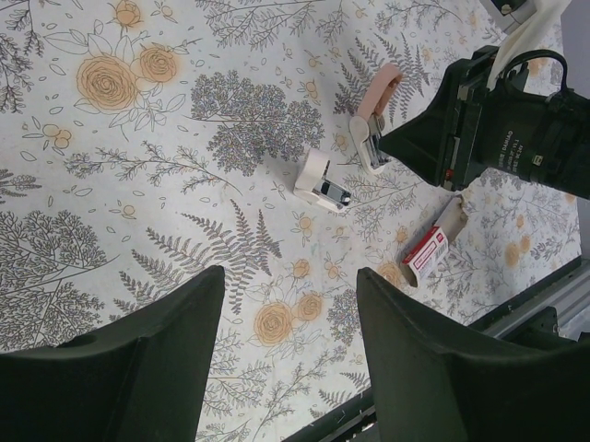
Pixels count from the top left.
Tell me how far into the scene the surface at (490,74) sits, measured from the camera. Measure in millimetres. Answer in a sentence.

The depth of the surface at (490,74) is 238 millimeters.

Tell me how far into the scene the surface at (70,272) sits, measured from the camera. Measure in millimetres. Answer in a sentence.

The depth of the surface at (70,272) is 248 millimeters.

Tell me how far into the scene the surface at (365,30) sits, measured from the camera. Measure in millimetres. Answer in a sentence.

The depth of the surface at (365,30) is 383 millimeters.

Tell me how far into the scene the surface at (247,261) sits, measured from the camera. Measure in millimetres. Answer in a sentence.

The depth of the surface at (247,261) is 317 millimeters.

